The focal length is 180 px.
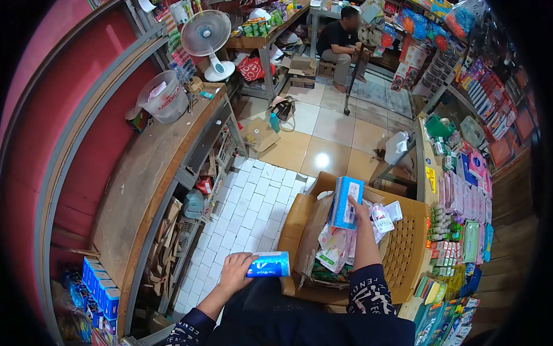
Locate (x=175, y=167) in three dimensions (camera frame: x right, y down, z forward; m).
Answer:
(-0.458, -0.023, 0.718)

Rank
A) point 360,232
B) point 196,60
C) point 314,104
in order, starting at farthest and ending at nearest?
point 314,104 → point 196,60 → point 360,232

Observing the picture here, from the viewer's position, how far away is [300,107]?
1749 mm

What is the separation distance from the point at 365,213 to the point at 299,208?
0.475 metres

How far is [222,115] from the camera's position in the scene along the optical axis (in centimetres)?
96.6

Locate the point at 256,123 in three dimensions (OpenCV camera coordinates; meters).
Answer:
(-0.181, -0.461, 1.610)

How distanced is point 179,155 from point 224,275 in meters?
0.564

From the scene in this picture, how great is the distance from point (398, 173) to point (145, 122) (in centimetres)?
206.9

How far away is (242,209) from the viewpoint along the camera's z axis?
1.408 meters

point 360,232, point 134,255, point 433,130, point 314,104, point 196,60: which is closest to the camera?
point 360,232

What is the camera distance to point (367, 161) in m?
1.476

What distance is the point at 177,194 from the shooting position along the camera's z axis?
85.1 cm

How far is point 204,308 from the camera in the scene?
323 millimetres

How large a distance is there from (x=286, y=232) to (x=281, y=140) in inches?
36.75

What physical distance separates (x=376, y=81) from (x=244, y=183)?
2.070 m

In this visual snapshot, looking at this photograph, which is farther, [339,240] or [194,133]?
[194,133]

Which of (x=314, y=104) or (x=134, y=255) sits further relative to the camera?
(x=314, y=104)

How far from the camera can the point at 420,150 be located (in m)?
0.695

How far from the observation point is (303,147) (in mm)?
1613

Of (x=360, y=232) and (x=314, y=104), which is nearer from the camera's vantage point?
(x=360, y=232)

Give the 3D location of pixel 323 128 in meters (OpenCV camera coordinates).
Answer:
(0.456, -0.429, 1.641)

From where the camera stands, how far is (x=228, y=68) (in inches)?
45.74

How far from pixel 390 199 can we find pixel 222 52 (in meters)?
1.627
